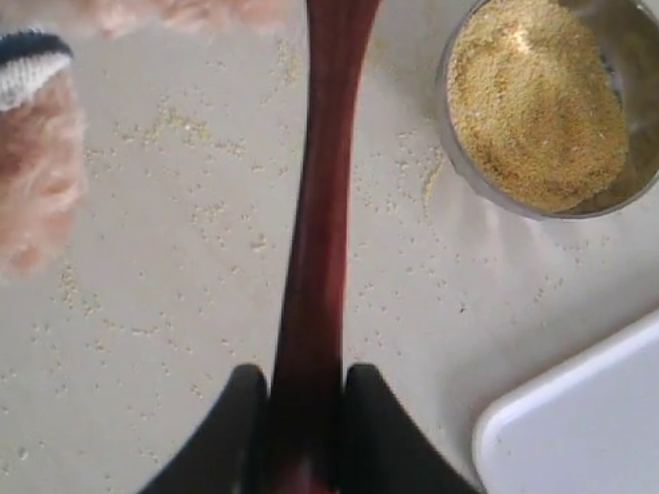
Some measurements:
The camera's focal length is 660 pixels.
Which is the more distant of the spot at pixel column 226, row 251 and the spot at pixel column 192, row 470? the spot at pixel column 226, row 251
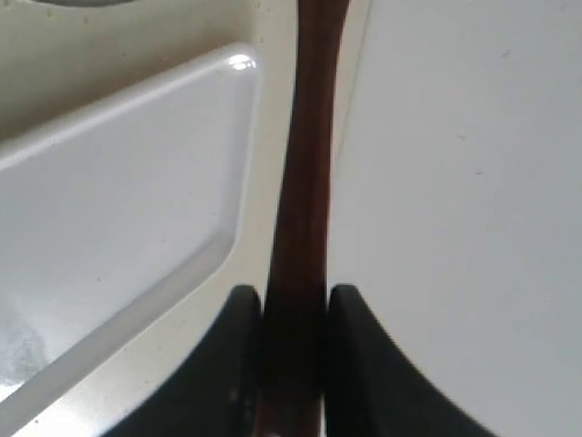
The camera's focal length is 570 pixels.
Which is the more distant of the spot at pixel column 208, row 414 and the spot at pixel column 224, row 125? the spot at pixel column 224, row 125
